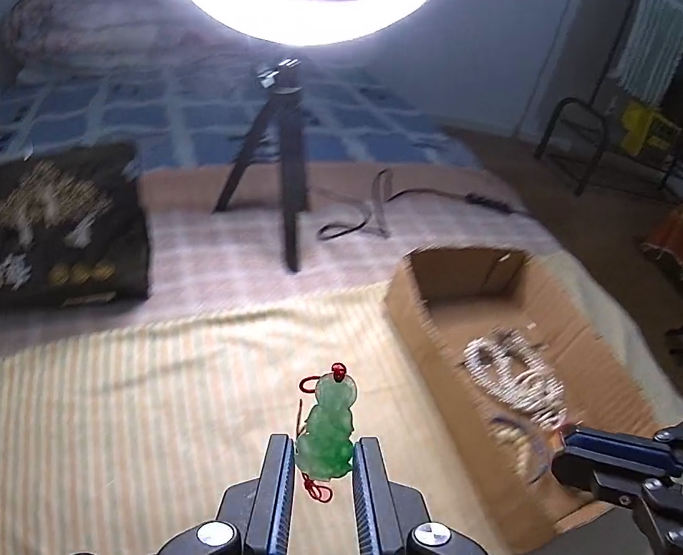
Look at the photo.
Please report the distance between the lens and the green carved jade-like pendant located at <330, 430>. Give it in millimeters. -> 118
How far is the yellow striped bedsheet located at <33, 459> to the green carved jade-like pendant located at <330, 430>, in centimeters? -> 24.7
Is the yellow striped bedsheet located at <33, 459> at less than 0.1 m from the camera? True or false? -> false
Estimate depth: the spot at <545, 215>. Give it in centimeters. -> 151.1
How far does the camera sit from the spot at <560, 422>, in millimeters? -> 343
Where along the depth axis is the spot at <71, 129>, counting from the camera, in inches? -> 25.0
